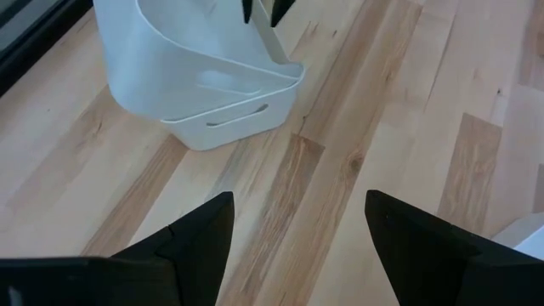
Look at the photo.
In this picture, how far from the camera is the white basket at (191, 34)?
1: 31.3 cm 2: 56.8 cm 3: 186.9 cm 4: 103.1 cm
1
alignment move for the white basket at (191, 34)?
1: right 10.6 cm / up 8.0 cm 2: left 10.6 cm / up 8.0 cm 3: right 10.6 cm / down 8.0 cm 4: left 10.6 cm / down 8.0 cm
2
